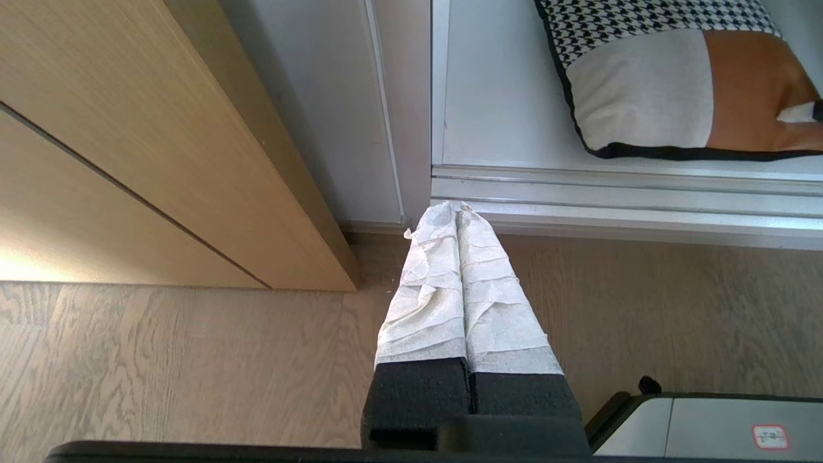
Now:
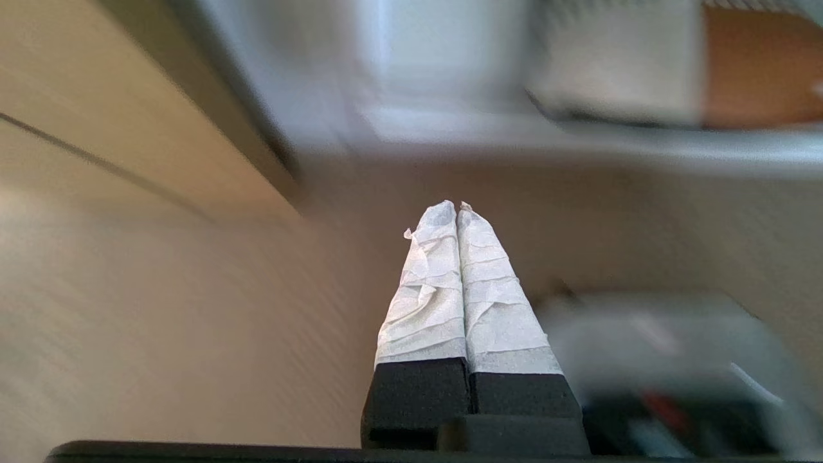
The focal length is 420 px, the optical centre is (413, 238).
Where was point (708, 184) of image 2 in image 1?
[803, 255]
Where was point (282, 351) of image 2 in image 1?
[331, 420]
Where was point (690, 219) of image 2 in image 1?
[785, 293]
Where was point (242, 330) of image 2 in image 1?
[292, 395]
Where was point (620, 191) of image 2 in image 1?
[696, 261]
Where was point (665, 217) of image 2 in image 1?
[754, 290]
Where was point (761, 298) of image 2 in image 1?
out of view
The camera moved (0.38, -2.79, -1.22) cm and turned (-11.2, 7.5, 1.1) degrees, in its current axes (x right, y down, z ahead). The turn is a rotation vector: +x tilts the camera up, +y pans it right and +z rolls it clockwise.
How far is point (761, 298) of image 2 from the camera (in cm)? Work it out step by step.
Match in image 1: out of view, so can't triangulate
Depth: about 80.4 cm
